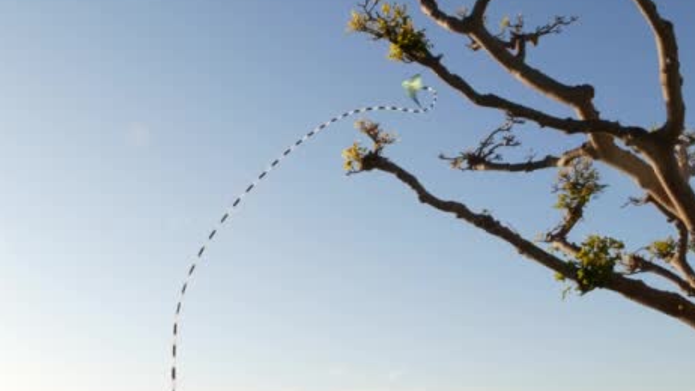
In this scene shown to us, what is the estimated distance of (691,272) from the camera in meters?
14.7

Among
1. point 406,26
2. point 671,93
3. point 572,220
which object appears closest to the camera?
point 671,93

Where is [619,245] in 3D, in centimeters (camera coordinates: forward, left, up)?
(1261, -470, -87)

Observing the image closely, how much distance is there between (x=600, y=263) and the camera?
11.9 meters

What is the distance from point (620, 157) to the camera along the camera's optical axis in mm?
12137

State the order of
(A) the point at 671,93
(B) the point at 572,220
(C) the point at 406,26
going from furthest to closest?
(B) the point at 572,220
(C) the point at 406,26
(A) the point at 671,93

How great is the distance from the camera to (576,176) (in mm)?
16345

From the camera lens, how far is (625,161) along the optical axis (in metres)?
12.1

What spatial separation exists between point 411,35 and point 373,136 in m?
2.53

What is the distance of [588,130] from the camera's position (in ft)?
35.0

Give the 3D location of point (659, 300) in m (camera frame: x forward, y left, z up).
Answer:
(11.36, -4.87, -1.63)

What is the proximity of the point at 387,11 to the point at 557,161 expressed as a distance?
13.8ft

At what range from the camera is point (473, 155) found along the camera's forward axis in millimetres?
14334

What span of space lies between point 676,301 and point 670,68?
11.7ft

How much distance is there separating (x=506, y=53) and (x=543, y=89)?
0.91m

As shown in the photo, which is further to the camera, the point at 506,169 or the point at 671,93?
the point at 506,169

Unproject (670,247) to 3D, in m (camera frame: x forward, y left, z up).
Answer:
(15.27, -6.75, -1.09)

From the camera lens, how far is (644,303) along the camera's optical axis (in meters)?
11.5

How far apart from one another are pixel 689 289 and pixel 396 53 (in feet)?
23.1

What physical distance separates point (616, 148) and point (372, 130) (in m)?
4.78

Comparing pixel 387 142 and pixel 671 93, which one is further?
pixel 387 142

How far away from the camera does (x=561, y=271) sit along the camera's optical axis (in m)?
12.1
